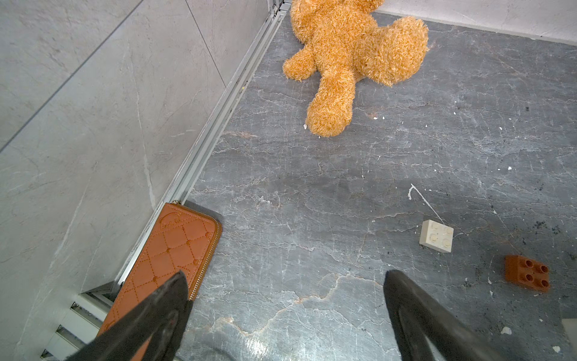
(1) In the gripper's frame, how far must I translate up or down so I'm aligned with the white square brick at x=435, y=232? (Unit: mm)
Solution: Shift 105 millimetres down.
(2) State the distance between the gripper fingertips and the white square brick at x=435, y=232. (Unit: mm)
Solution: 274 millimetres away.
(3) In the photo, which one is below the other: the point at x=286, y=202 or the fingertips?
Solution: In the photo, the fingertips are below the point at x=286, y=202.
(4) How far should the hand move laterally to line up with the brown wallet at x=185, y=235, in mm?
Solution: 151 millimetres to the left, approximately.
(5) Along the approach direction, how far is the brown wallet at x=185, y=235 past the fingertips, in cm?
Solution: 16.4 centimetres more.
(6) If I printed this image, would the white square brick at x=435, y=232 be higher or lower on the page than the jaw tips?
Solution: In the image, the white square brick at x=435, y=232 appears higher than the jaw tips.
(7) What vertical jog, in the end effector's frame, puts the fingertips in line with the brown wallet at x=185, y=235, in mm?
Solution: You'd move 122 millimetres down.
